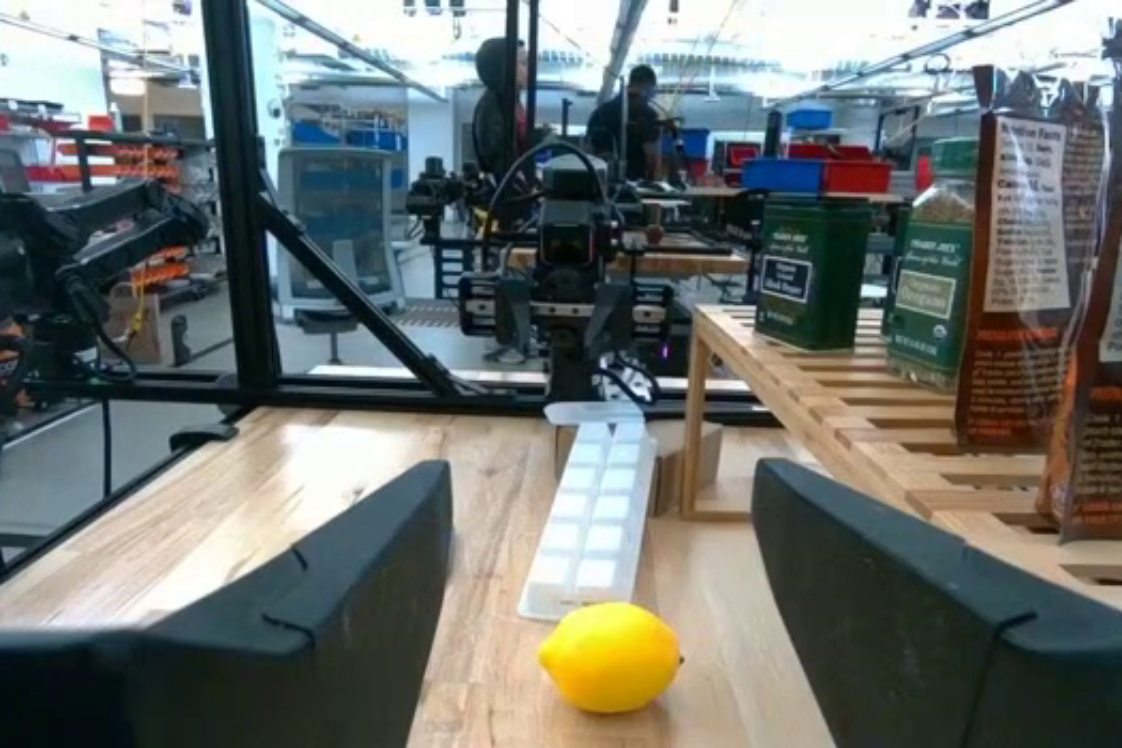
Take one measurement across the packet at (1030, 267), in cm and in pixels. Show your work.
Actual span ≈ 11.6 cm
Edge pixels: (1020, 446), (1041, 88)
Span in the image = √((1041 - 1020)² + (446 - 88)²) = 359 px
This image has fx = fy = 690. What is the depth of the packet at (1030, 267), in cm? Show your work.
Distance = focal length × actual span / span in the image = 690 × 11.6 / 359 = 22.3 cm
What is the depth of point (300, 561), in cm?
7.1
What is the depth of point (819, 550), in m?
0.09
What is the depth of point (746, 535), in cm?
51.8
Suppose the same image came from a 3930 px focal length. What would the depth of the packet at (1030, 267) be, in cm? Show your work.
Distance = focal length × actual span / span in the image = 3930 × 11.6 / 359 = 127.0 cm
